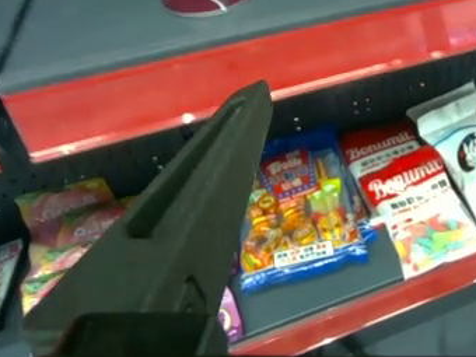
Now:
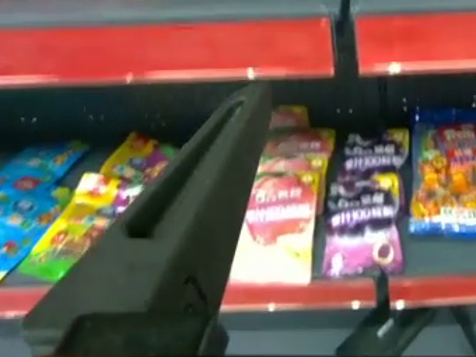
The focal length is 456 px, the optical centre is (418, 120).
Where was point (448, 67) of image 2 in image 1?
[152, 128]
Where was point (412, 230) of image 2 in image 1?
[246, 285]
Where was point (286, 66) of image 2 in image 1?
out of view
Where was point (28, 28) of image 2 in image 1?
out of view
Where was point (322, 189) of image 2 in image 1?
hidden
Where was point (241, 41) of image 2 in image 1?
out of view
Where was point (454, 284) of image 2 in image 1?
[305, 331]
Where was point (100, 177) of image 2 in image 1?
out of view
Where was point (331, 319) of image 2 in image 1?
out of view
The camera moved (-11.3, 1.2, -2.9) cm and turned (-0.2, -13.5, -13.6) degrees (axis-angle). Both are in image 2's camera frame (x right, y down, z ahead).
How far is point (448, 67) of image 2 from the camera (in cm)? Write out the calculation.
In image 1: (152, 128)
Lens distortion: small
Without the rotation = (152, 128) rotated by (0.2, 13.5, 13.6) degrees = (285, 81)
Shift in x = 285 - 448 = -163 px
Pixels from centre = 285 - 418 = -133 px
Depth = (focal length * move right - pixels from centre * move ahead) / shift = (456 * (-11.3) - (-133) * (-2.9)) / (-163) = (-5152.8 - 385.7) / (-163) = -5538.5 / (-163) = 34.0 cm
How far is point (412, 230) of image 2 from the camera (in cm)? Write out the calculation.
In image 1: (246, 285)
Lens distortion: small
Without the rotation = (246, 285) rotated by (0.2, 13.5, 13.6) degrees = (329, 243)
Shift in x = 329 - 412 = -83 px
Pixels from centre = 329 - 418 = -89 px
Depth = (focal length * move right - pixels from centre * move ahead) / shift = (456 * (-11.3) - (-89) * (-2.9)) / (-83) = (-5152.8 - 258.1) / (-83) = -5410.9 / (-83) = 65.2 cm
